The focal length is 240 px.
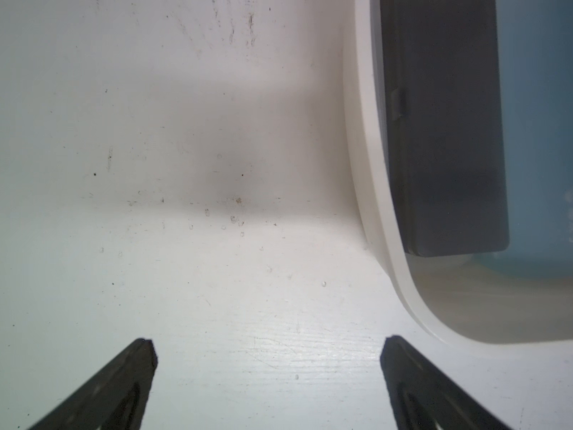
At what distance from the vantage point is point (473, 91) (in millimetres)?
173

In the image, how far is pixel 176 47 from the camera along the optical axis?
0.191m

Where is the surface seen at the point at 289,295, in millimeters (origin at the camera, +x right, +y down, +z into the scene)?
(2, 63, 204)

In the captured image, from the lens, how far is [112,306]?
18.6 cm

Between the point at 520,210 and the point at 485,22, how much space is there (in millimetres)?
129

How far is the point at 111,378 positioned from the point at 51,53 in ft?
0.794

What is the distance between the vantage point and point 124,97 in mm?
186

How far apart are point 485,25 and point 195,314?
29.1 centimetres

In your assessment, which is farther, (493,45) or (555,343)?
(493,45)

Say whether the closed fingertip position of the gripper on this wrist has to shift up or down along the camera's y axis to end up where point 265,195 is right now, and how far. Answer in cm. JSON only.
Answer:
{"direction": "up", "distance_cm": 6.5}

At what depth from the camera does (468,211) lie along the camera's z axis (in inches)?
6.80

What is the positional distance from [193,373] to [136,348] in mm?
138

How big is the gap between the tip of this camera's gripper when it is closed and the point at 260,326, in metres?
0.113

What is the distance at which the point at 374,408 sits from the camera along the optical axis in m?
0.214

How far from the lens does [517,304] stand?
181 mm

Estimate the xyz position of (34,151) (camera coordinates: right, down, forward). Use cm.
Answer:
(-20.1, -4.8, 17.8)

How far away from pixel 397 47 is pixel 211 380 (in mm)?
274

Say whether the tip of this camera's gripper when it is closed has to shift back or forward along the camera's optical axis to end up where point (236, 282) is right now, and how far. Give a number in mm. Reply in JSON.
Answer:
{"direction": "forward", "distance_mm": 103}

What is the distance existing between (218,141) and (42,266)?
168 mm

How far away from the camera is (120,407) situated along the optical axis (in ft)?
0.248

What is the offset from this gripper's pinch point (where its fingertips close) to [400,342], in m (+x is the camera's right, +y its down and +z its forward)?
(0.047, -0.007, -0.007)

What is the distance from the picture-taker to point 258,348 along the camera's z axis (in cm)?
20.1

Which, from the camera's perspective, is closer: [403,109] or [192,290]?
[403,109]

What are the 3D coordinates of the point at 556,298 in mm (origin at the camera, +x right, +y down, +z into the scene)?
(194, 56, 187)
